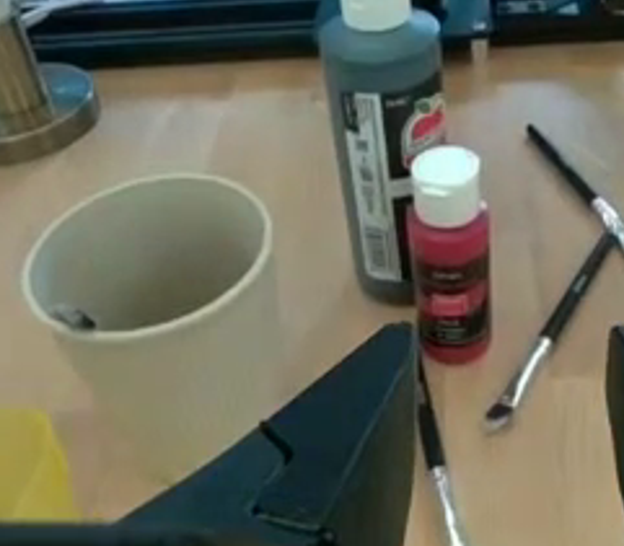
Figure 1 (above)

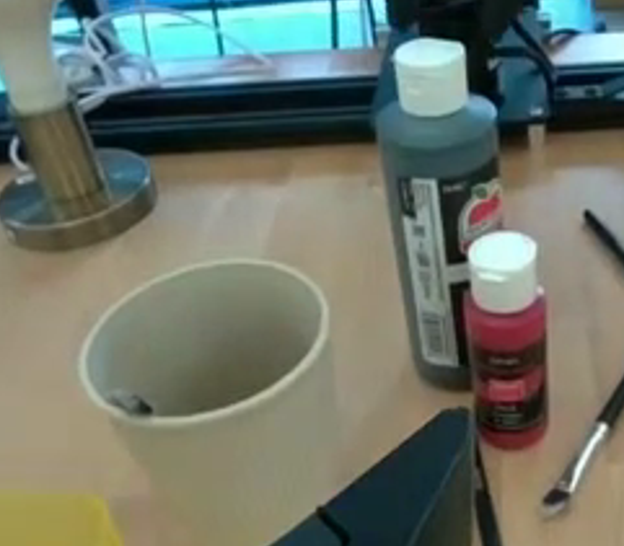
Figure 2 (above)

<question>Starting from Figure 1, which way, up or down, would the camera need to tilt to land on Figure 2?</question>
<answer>up</answer>
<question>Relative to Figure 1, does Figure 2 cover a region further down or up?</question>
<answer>up</answer>
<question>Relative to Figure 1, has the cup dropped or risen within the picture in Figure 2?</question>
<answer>dropped</answer>
